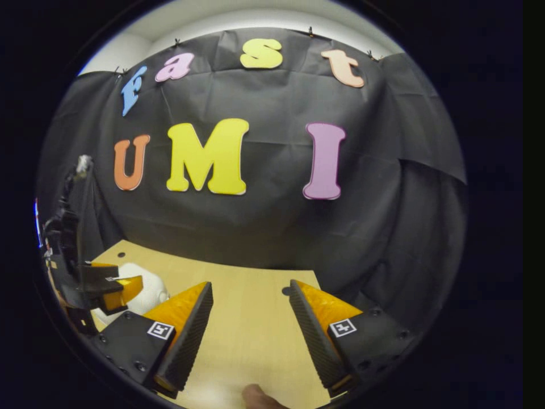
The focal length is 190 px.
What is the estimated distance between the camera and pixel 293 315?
0.521 metres

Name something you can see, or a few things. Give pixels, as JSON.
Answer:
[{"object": "suitcase", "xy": [145, 289]}]

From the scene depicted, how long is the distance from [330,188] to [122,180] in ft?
3.185

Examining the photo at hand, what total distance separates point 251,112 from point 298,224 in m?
0.518

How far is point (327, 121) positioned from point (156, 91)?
2.730ft

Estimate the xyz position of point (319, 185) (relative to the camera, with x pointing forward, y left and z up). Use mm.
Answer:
(673, -176, 82)

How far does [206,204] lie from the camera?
0.683 metres

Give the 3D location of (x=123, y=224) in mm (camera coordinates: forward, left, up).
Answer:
(752, 787, -103)

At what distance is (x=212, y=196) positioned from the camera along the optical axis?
67.9cm

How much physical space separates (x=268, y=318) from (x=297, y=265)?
1.079 feet

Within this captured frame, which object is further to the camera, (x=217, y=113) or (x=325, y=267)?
(x=325, y=267)

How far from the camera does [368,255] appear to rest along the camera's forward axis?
794 millimetres

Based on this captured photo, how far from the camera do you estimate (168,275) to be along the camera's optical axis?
618mm

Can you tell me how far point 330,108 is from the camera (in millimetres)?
639

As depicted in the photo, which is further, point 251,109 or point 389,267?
point 389,267

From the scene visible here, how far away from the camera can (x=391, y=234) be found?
0.784 metres

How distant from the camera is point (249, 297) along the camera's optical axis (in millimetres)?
590
